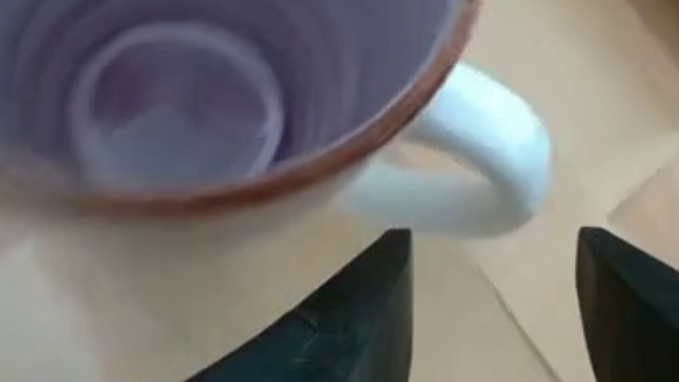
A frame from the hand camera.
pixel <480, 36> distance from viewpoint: 199 millimetres
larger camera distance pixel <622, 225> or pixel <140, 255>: Pixel <622, 225>
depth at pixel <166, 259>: 165 millimetres
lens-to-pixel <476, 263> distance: 180 millimetres
